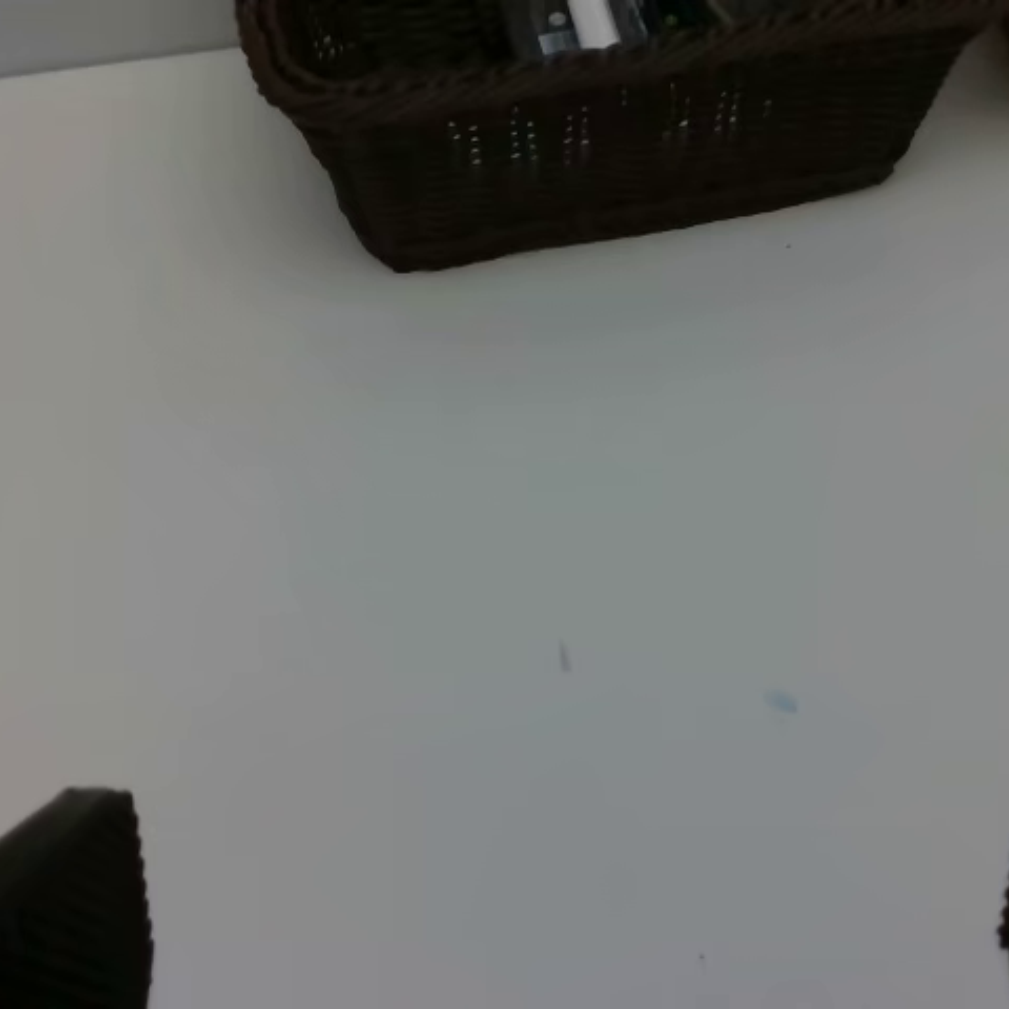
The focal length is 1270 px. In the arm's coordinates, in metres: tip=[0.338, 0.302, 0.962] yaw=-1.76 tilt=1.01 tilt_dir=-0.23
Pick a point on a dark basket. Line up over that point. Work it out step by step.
Dark basket: pixel (635, 125)
Where the gripper would land: below the image
Offset right in the image ≈ 0.050 m
Offset up in the image ≈ 0.355 m
Image right, in the arm's axes = (cos(yaw), sin(yaw)) = (cos(-1.76), sin(-1.76)) = (-0.188, -0.982)
Image up, in the arm's axes = (-sin(yaw), cos(yaw)) = (0.982, -0.188)
Move = offset right × image right + offset up × image up = 0.050 × (-0.188, -0.982) + 0.355 × (0.982, -0.188) = (0.339, -0.116) m
New position = tip + move = (0.338, 0.302) + (0.339, -0.116) = (0.677, 0.186) m
Length of the move = √(0.339² + (-0.116)²) = 0.358 m
Lined up before the move (within 0.02 m)? 0.358 ≥ 0.02, so no
